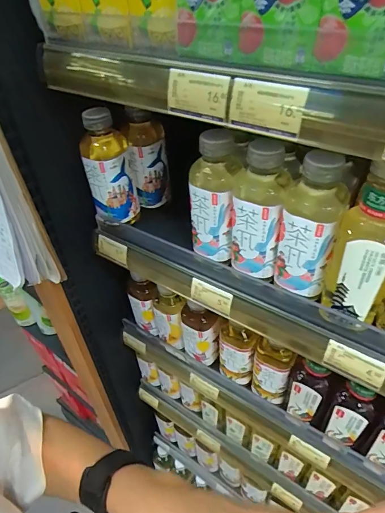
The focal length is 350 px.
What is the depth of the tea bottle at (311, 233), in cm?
40.5
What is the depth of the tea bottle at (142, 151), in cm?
59.0
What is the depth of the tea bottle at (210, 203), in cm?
46.0
